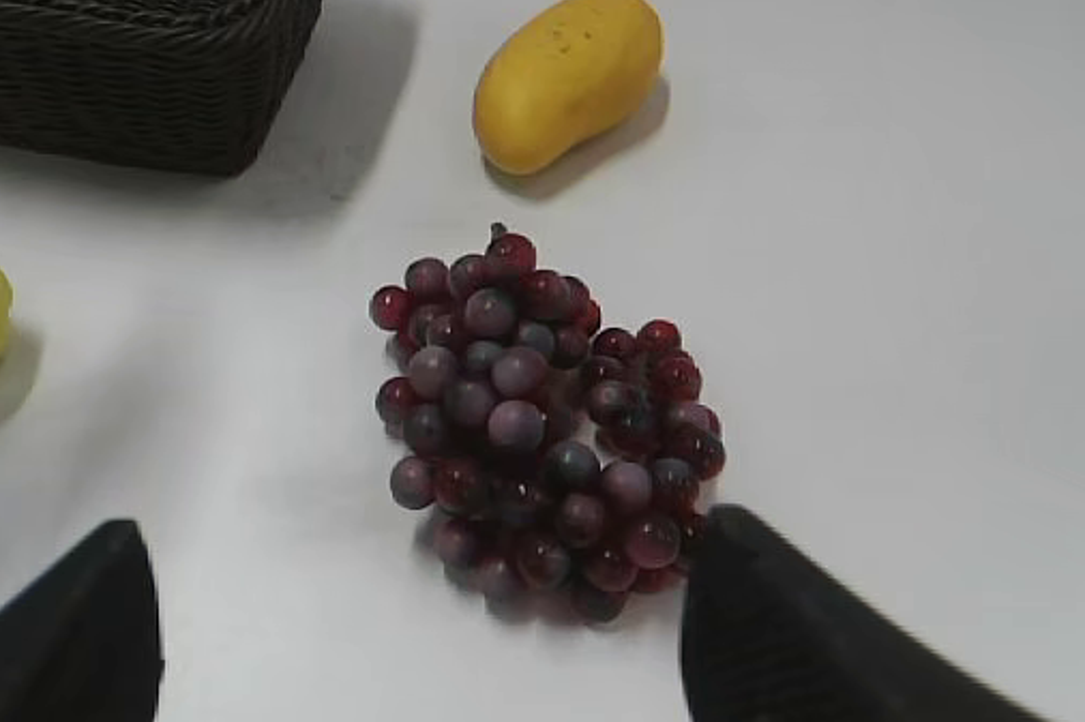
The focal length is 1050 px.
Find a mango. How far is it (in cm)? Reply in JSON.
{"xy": [567, 76], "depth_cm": 41.9}
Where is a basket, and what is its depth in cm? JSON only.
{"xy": [93, 16], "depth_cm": 38.5}
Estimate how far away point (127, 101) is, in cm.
41.8
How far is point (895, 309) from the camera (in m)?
0.389
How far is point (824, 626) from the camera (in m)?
0.091
